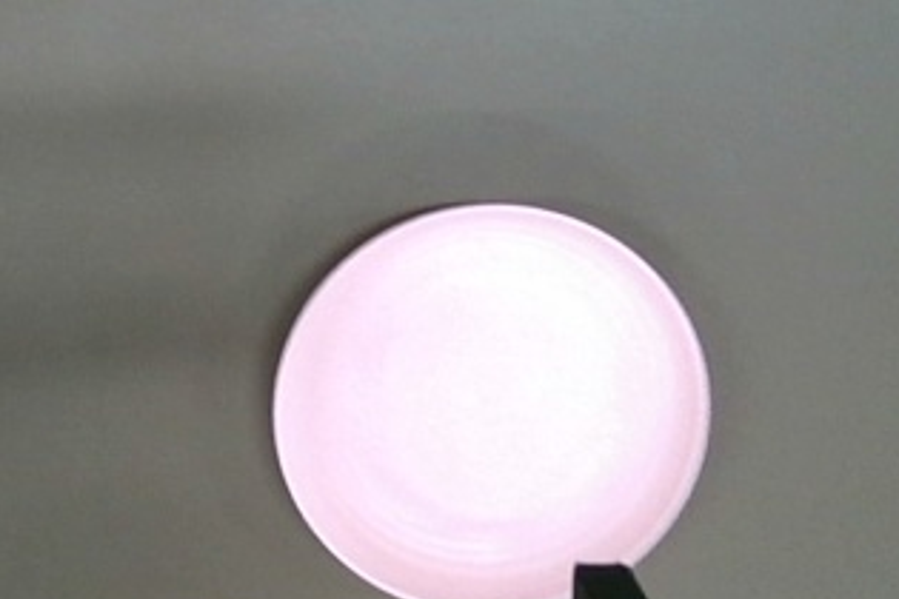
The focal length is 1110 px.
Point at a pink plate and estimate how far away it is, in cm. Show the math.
Location: (489, 377)
Edge pixels: (275, 410), (709, 410)
Apparent span = 709 - 275 = 434 px
Actual span: about 19.8 cm
Distance = focal length * actual span / apparent span = 1110 * 19.8 / 434 = 50.6 cm
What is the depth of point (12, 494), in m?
0.539
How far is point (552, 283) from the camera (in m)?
0.508
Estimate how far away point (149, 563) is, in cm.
54.3
